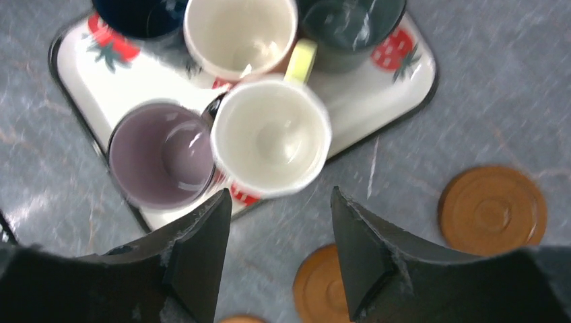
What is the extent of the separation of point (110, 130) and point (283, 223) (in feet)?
0.709

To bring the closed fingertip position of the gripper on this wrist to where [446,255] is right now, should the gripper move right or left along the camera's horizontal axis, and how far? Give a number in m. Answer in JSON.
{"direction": "right", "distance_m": 0.039}

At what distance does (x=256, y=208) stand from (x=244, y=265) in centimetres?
6.6

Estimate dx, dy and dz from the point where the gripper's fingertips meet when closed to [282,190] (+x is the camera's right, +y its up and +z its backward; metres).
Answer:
(0.000, -0.002, -0.051)

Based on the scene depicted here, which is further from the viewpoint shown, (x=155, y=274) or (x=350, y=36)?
(x=350, y=36)

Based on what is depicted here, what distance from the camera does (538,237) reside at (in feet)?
0.999

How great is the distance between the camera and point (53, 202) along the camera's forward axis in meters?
0.327

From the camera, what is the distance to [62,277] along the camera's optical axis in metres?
0.041

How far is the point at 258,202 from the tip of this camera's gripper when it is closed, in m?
0.170

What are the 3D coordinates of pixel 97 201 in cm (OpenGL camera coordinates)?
(-21.0, -4.4, -32.6)

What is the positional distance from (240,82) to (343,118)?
135mm

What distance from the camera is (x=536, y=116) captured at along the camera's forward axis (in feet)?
1.019

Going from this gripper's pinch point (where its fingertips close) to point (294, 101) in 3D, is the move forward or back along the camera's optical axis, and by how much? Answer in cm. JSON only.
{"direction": "forward", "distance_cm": 6.1}

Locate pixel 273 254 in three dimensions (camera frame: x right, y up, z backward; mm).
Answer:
(-12, -101, -322)

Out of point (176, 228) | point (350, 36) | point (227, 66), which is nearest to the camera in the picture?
point (176, 228)

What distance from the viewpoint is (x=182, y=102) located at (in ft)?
1.041

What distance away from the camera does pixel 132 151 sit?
0.819 ft

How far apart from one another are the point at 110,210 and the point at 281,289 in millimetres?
210

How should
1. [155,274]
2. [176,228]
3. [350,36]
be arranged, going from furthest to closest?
[350,36] → [176,228] → [155,274]

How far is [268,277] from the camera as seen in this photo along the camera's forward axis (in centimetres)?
32.2

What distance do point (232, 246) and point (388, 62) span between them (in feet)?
0.860

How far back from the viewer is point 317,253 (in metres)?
0.314

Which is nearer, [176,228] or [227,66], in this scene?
[176,228]

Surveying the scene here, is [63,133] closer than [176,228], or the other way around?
[176,228]

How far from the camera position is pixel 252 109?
8.52 inches

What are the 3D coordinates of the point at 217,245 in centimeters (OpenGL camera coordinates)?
(-2.7, -3.3, -11.7)

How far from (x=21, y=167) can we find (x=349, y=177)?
1.210 ft
